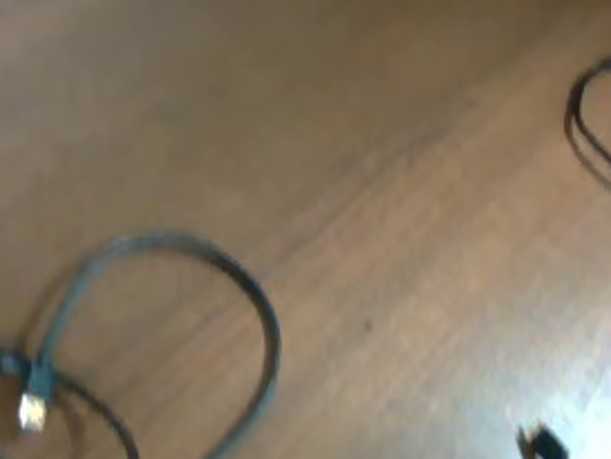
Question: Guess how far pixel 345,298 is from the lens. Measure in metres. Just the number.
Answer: 0.466

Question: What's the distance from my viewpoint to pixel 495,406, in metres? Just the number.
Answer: 0.441

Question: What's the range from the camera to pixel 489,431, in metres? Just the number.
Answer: 0.430

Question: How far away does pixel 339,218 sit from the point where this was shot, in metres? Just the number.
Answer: 0.503

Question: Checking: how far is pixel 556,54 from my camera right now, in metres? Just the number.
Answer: 0.661

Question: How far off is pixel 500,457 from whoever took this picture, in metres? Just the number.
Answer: 0.421

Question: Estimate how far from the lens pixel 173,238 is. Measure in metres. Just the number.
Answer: 0.468

